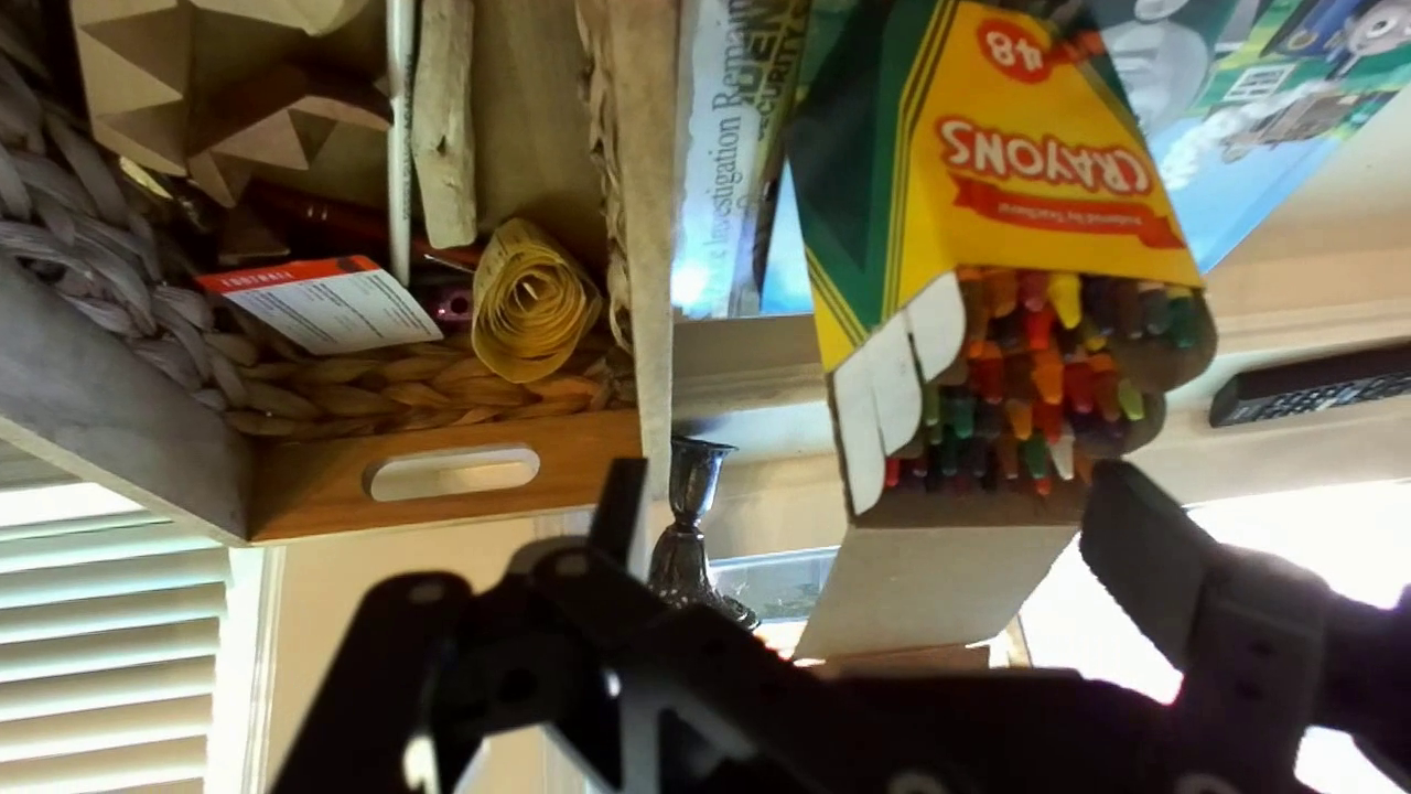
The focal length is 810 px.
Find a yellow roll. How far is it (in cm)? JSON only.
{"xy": [535, 309], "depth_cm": 35.3}
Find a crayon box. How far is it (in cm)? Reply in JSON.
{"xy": [1009, 236], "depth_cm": 18.1}
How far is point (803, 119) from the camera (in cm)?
23.9
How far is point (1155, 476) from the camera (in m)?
0.490
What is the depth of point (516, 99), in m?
0.275
